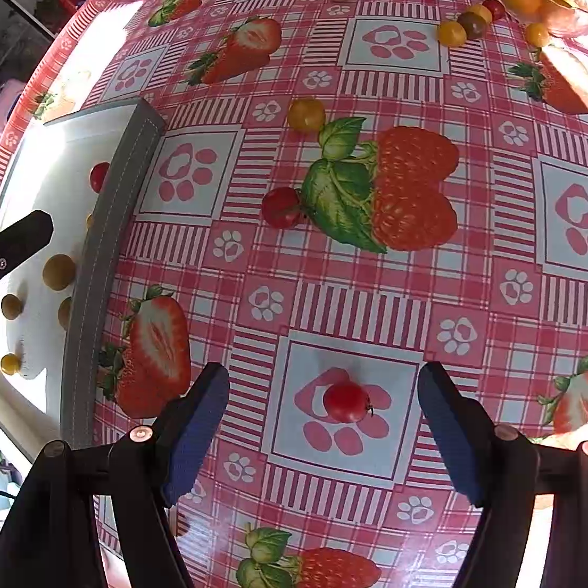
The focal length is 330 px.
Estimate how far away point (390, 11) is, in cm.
19.1
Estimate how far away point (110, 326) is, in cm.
18.8
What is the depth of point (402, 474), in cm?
14.0
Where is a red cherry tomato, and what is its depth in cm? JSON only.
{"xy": [346, 399], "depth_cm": 13.9}
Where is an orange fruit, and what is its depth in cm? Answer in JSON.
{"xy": [450, 32], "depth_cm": 16.2}
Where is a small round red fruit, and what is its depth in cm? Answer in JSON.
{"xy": [98, 174], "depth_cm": 19.0}
